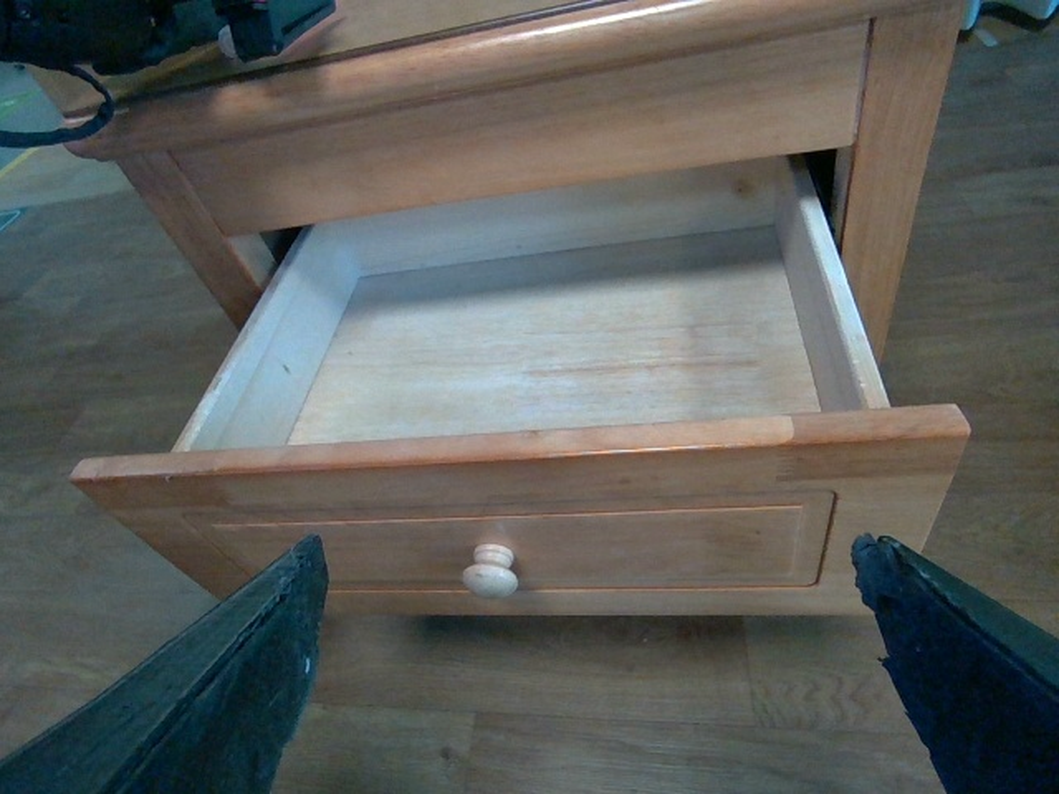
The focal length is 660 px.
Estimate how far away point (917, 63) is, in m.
0.306
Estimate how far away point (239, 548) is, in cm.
33.4
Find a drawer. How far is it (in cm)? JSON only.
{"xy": [608, 381], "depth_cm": 41.2}
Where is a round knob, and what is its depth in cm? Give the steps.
Location: (490, 578)
Endpoints: (489, 545), (489, 597)
Apparent size = 597 - 545 = 52 px
Physical size ≈ 2.3 cm
Distance = focal length · physical size / apparent size = 660 · 2.3 / 52 = 29.2 cm
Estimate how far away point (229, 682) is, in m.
0.072
